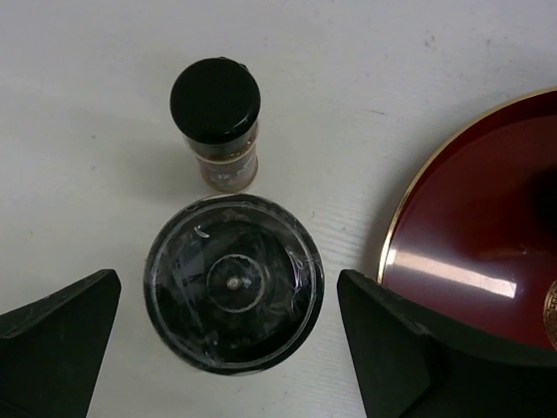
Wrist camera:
Q: Grasp planning: width of the black-lidded jar at 216,98? I need it in inches.
A: approx. 1.4 in
Q: Range to the black-lidded jar at 216,98? I need it in inches.
A: approx. 6.8 in
